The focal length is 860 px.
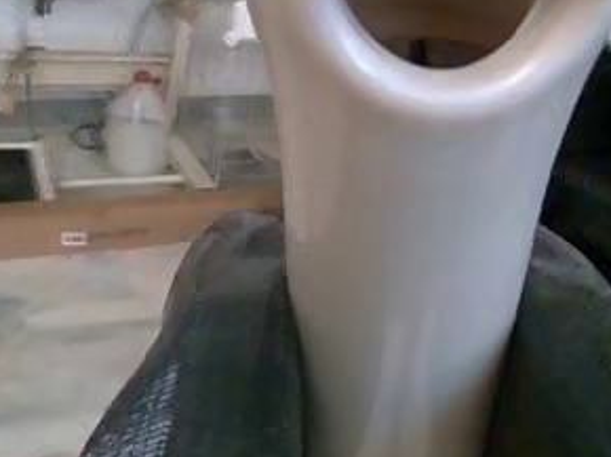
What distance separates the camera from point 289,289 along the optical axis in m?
0.077

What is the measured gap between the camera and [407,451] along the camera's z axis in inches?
3.22

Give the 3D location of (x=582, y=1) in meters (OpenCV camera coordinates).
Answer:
(0.020, -0.016, 0.060)

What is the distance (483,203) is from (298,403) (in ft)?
0.078

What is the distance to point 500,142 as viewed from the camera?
0.062 metres

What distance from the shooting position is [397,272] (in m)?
0.067

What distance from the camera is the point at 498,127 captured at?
61 mm

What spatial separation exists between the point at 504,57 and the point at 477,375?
3.0cm

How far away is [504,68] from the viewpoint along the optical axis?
0.199 ft

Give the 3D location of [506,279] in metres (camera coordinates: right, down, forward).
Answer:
(0.017, 0.004, 0.071)

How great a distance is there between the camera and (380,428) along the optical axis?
79 mm

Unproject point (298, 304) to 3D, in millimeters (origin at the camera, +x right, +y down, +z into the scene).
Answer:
(-1, 7, 76)

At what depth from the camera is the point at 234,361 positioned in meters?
0.071

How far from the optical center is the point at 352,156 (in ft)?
0.207

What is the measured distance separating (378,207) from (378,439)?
2.7cm
